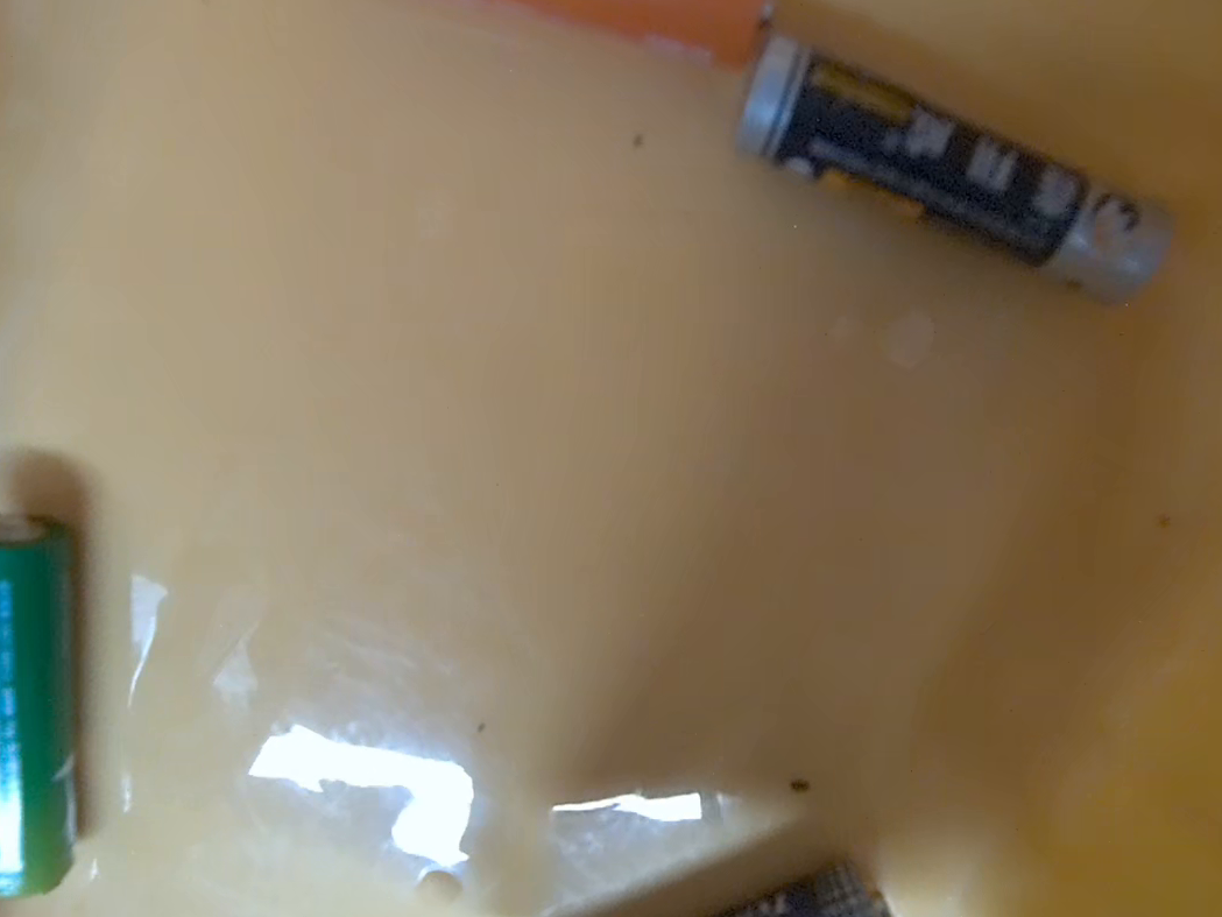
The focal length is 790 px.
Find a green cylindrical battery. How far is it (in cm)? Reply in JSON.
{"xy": [15, 552], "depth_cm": 8.1}
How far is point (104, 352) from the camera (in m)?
0.082
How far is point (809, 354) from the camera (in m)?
0.083
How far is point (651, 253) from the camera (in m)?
0.079
